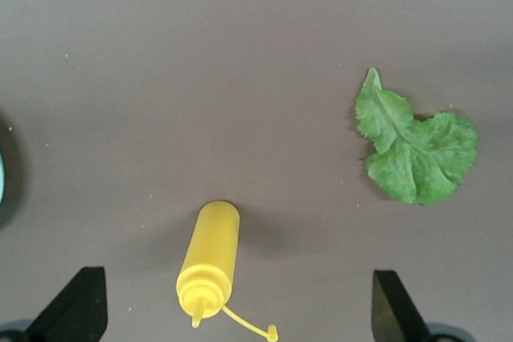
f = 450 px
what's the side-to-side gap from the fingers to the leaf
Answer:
My estimate is 6.8 inches to the right.
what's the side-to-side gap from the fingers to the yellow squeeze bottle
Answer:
My estimate is 1.7 inches to the left.
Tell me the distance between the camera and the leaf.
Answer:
Looks like 19.4 inches.
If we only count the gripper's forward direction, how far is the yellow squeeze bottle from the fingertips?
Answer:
Something like 8.1 inches.
